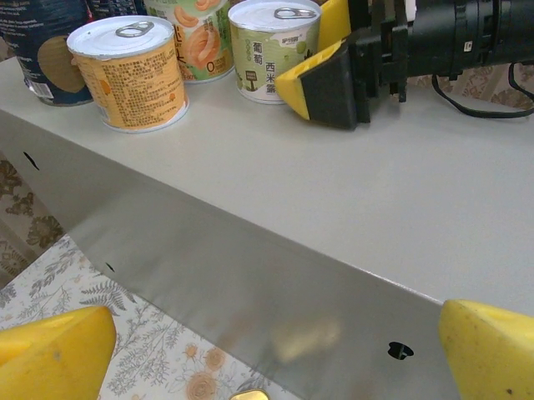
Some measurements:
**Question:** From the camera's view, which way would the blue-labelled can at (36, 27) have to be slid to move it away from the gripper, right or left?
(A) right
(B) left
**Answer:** B

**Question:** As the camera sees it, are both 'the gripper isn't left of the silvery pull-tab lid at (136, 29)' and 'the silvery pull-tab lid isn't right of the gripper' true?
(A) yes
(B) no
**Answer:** A

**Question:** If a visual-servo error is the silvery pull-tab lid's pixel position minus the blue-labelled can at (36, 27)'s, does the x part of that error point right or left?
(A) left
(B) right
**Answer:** B

